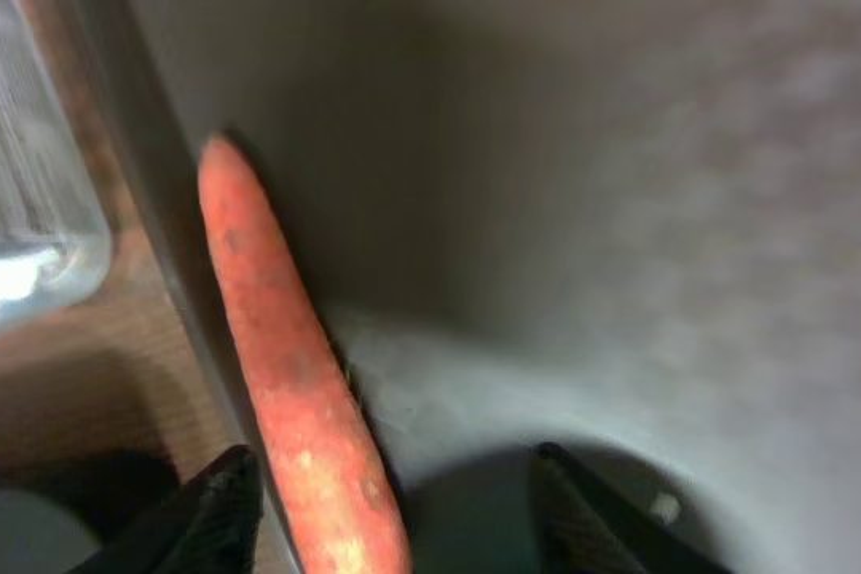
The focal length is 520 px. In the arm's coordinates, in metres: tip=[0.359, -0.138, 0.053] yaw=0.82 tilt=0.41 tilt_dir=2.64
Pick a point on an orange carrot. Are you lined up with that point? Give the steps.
Orange carrot: at (321, 448)
Where the gripper would land: (411, 392)
Offset right in the picture ≈ -0.021 m
Offset up in the picture ≈ -0.010 m
Picture right, in the arm's axes = (cos(yaw), sin(yaw)) = (cos(0.82), sin(0.82)) = (0.682, 0.731)
Picture up, in the arm's axes = (-sin(yaw), cos(yaw)) = (-0.731, 0.682)
Move = offset right × picture right + offset up × picture up = -0.021 × (0.682, 0.731) + (-0.010) × (-0.731, 0.682) = (-0.007, -0.022) m
New position = tip + move = (0.359, -0.138) + (-0.007, -0.022) = (0.352, -0.160) m
Length of the move = √((-0.007)² + (-0.022)²) = 0.023 m
Lined up (within 0.02 m)? 0.023 ≥ 0.02, so no
